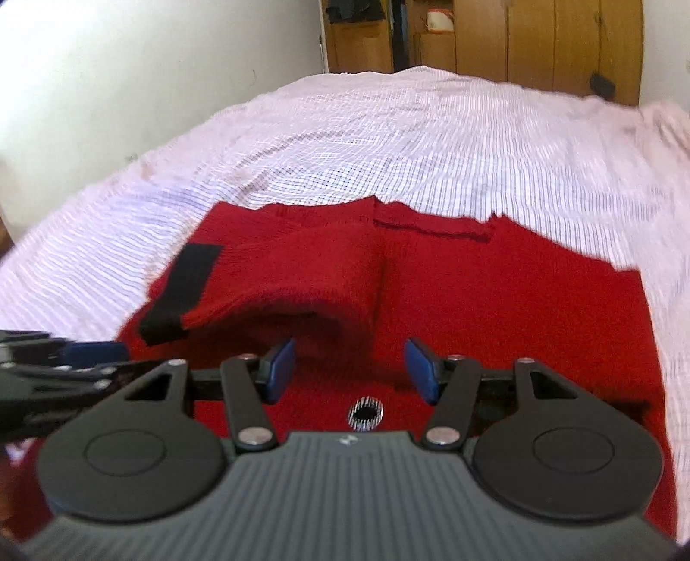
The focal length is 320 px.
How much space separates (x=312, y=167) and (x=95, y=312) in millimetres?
344

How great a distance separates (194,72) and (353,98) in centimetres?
153.7

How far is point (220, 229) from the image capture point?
1.039 ft

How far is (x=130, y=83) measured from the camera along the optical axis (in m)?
1.271

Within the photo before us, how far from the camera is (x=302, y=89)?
100.7cm

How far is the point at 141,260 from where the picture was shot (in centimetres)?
32.2

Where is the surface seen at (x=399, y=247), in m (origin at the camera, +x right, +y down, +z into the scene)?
(0.046, -0.020, 0.300)

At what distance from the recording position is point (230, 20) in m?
1.689

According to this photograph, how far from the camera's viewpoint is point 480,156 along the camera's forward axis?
443 millimetres

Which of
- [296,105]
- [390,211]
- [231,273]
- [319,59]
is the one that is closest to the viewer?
[231,273]

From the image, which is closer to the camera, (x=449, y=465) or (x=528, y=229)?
(x=449, y=465)

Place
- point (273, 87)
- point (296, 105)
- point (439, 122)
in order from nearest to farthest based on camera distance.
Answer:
point (439, 122)
point (296, 105)
point (273, 87)

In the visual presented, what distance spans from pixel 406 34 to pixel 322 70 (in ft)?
3.136

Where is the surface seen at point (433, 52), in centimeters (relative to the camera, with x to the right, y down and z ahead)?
(67.4, -175.5, 213.4)

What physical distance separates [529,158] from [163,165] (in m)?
0.685

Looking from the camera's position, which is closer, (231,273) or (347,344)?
(347,344)

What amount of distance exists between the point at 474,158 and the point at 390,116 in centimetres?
28.2

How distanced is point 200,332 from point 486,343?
0.190 meters

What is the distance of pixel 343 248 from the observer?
23.1cm

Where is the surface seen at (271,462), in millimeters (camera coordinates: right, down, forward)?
(-14, 35, 50)

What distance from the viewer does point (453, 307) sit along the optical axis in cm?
23.5

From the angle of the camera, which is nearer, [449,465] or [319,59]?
[449,465]

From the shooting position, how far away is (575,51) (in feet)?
4.920
